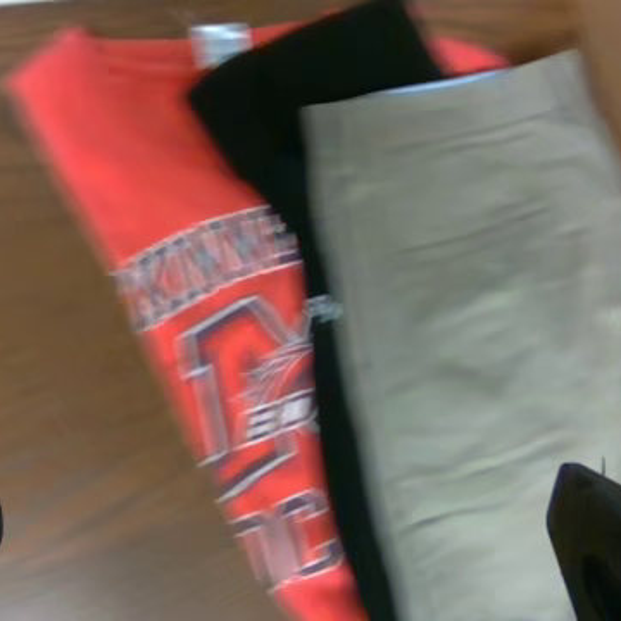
After a 120 mm push forward along its pointing axis, is the end effector still shy of the red white-printed T-shirt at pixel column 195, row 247? (Y/N)

Y

After a 500 mm push forward along its pointing axis, is the end effector still shy of the black garment at pixel column 356, row 54? (Y/N)

N

Operator question: how far should I jog the arm left/right and up/down to center on the black garment at pixel column 356, row 54? Use mm. Digits only. Use signs: + is right and down.

[56, -71]

Need the left-right offset of the red white-printed T-shirt wrt the fingertips. Use mm. Digits only. Positive means right.

-48

